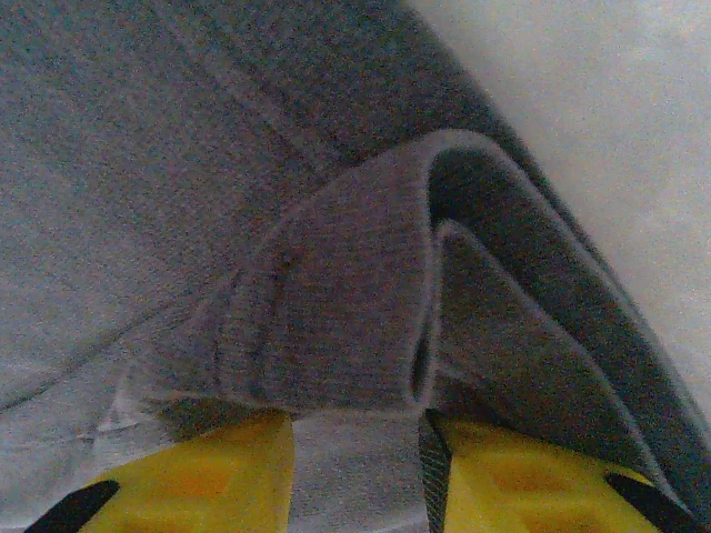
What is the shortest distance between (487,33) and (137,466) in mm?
76

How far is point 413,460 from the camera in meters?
0.10

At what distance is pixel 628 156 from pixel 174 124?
0.191 feet

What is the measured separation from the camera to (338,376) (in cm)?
6.4

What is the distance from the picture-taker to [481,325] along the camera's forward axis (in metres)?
0.07

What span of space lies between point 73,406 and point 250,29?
0.09m

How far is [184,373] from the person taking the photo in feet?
0.27

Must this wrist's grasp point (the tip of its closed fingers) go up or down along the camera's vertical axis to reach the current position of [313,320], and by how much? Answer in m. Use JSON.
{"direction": "up", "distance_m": 0.027}

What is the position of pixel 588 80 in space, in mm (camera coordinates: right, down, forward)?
(25, -20, 45)

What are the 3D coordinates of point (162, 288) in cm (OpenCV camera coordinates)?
(-3.5, 0.4, 8.2)

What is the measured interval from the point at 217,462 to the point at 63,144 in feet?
0.18

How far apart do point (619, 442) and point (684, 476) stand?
0.045ft

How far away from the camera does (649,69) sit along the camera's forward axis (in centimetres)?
4.4

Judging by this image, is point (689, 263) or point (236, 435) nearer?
point (689, 263)

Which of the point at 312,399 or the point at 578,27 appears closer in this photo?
the point at 578,27

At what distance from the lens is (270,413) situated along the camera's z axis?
0.09 m

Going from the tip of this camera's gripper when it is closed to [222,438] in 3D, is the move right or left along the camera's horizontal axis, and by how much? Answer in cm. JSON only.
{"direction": "left", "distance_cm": 2.4}

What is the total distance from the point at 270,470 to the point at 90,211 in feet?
0.18

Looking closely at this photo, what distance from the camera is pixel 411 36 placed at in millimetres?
48

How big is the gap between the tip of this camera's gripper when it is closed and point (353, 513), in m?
0.03

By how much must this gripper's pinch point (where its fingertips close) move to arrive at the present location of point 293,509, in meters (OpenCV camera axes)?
(-0.015, 0.024, 0.013)

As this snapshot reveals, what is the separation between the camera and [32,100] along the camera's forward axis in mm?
63

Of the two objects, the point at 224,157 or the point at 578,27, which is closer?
the point at 578,27

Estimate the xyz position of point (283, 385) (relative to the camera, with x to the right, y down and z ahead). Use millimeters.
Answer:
(-11, 19, 71)

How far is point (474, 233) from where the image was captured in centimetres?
6.2
